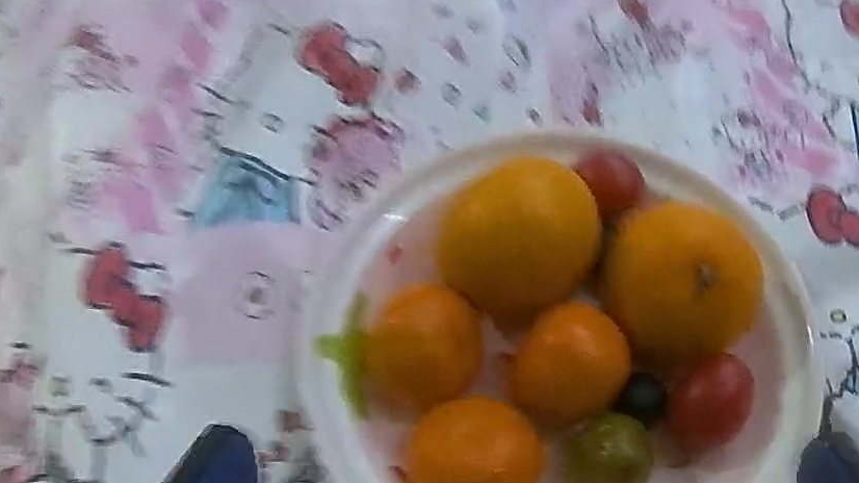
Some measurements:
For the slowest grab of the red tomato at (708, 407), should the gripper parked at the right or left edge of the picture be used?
left

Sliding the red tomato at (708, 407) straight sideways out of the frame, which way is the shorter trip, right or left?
right

